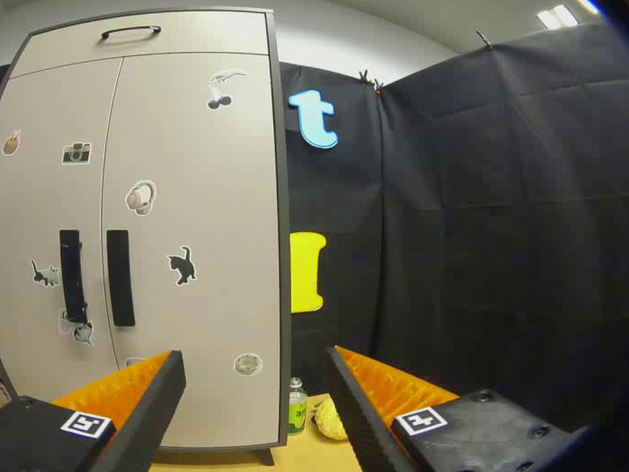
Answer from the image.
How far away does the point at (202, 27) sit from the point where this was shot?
364 mm
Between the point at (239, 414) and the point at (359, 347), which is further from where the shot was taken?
the point at (359, 347)
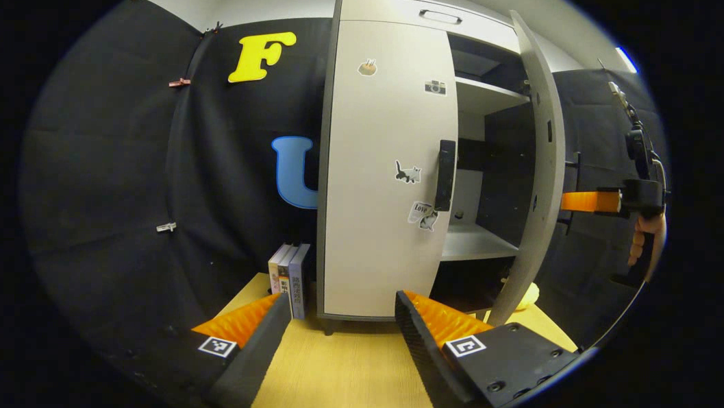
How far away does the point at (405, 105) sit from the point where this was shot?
397 mm
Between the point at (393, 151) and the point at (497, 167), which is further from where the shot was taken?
the point at (497, 167)
